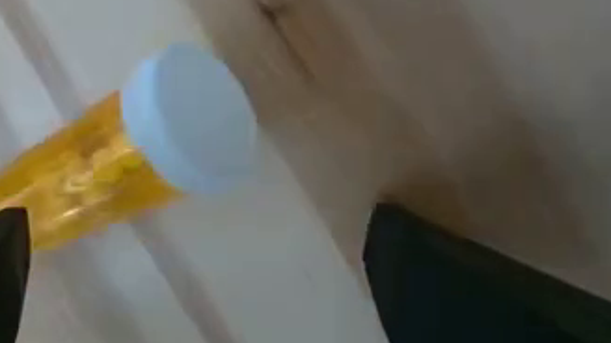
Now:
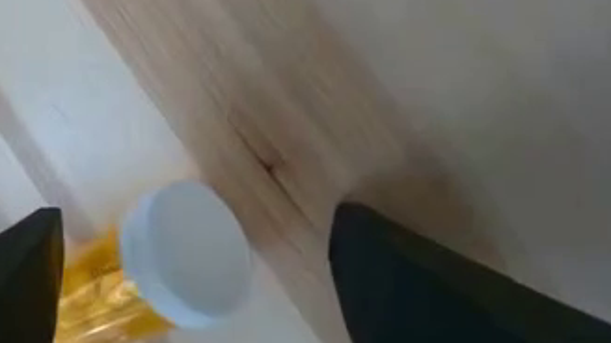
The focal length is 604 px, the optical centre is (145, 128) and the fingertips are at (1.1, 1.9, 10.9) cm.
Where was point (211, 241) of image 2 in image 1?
[215, 109]
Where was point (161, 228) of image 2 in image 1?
[161, 95]
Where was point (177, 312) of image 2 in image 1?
[177, 176]
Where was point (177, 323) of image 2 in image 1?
[177, 187]
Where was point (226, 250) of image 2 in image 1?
[229, 117]
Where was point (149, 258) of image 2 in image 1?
[150, 125]
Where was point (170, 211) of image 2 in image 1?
[171, 77]
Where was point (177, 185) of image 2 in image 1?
[180, 48]
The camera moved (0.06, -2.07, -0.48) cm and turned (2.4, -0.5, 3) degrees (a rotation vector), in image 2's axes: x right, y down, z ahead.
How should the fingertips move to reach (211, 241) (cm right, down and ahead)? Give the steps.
Same point in image 1: (215, 109)
Lens distortion: small
Without the rotation = (215, 109) rotated by (-2.4, 0.5, -3) degrees = (220, 131)
Shift in y = 131 − 241 = -110 px
Pixels from centre = 131 − 128 = 3 px
Depth = (focal length × move down − pixels from centre × move ahead) ÷ shift = (604 × (-2.07) − 3 × (-0.48)) ÷ (-110) = (-1250.28 − (-1.44)) ÷ (-110) = -1248.84 ÷ (-110) = 11.4 cm
Right of the camera = (x − centre x) × depth ÷ focal length = (211 − 145) × 11.4 ÷ 604 = 1.2 cm
Down from the camera = (y − centre y) × depth ÷ focal length = (241 − 128) × 11.4 ÷ 604 = 2.1 cm
From the fingertips = (right, down, depth) − fingertips = (1.2, 2.1, 11.4) − (1.1, 1.9, 10.9) = (0.1, 0.2, 0.5) cm
Between the fingers? yes
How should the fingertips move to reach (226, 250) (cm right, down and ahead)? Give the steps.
Same point in image 1: (229, 117)
Lens distortion: small
Without the rotation = (229, 117) rotated by (-2.4, 0.5, -3) degrees = (234, 138)
Shift in y = 138 − 250 = -112 px
Pixels from centre = 138 − 128 = 10 px
Depth = (focal length × move down − pixels from centre × move ahead) ÷ shift = (604 × (-2.07) − 10 × (-0.48)) ÷ (-112) = (-1250.28 − (-4.8)) ÷ (-112) = -1245.48 ÷ (-112) = 11.1 cm
Right of the camera = (x − centre x) × depth ÷ focal length = (226 − 145) × 11.1 ÷ 604 = 1.5 cm
Down from the camera = (y − centre y) × depth ÷ focal length = (250 − 128) × 11.1 ÷ 604 = 2.2 cm
From the fingertips = (right, down, depth) − fingertips = (1.5, 2.2, 11.1) − (1.1, 1.9, 10.9) = (0.4, 0.3, 0.2) cm
Between the fingers? yes
